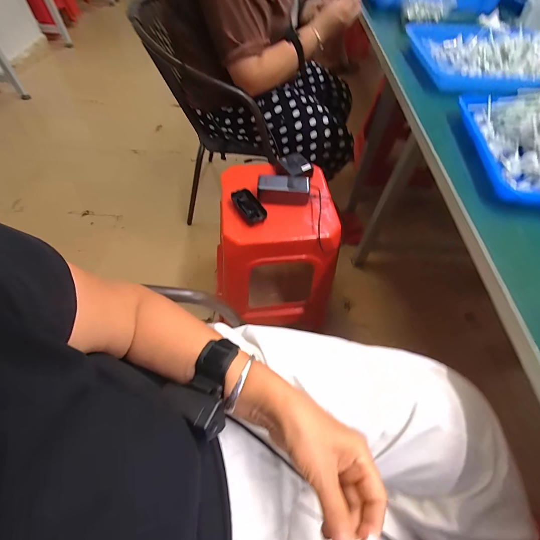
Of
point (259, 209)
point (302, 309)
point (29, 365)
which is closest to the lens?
point (29, 365)

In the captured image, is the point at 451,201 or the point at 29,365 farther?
the point at 451,201

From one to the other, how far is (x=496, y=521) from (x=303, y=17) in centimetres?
130.3

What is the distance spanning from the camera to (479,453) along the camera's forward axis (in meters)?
0.32

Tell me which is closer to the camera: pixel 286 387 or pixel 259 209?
pixel 286 387

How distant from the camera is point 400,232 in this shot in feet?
3.83

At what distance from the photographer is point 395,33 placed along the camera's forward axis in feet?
2.81

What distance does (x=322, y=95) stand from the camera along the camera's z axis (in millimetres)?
1063

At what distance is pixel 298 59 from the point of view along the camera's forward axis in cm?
84.1

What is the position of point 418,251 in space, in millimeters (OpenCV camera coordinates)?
(631, -78, 1216)

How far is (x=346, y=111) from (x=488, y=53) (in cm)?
67.2

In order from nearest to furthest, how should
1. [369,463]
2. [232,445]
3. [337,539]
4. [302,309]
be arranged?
[337,539], [369,463], [232,445], [302,309]

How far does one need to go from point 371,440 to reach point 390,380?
75mm

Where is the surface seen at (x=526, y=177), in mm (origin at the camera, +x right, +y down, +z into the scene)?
(347, -124, 386)

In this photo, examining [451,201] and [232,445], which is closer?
[232,445]

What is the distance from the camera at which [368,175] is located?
52.92 inches

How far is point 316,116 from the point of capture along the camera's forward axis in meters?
0.93

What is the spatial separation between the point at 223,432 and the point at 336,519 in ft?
0.47

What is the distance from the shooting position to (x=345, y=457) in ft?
0.82

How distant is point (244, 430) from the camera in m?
0.34

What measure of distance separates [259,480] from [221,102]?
3.178ft

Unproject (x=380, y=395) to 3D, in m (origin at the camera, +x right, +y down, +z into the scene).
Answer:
(0.140, 0.159, 0.361)

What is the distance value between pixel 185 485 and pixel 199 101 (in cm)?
105.9
